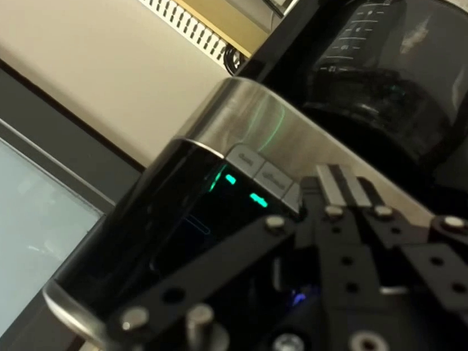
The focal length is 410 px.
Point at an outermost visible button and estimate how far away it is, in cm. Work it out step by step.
Position in the image: (244, 158)
Edge pixels: (232, 149), (258, 169)
Apparent size = sqrt((258 - 232)**2 + (169 - 149)**2) = 33 px
Actual size ~ 1.6 cm
Distance from the camera = focal length * actual size / apparent size = 410 * 1.6 / 33 = 19.9 cm
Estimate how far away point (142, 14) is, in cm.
62.6
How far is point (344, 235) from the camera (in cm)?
11.5
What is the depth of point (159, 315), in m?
0.086
